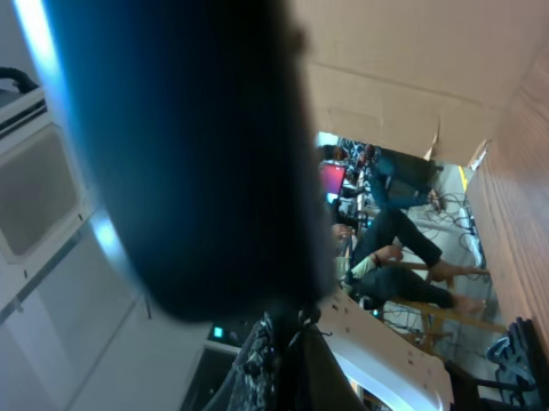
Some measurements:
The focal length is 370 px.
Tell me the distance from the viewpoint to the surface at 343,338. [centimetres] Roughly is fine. About 34 cm.
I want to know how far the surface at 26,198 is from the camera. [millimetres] About 2049 mm.
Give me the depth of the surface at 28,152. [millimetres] About 1996 mm.
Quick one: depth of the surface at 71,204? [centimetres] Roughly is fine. About 240 cm.
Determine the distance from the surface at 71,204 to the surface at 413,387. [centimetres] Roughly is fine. About 249 cm.
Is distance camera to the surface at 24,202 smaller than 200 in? Yep.
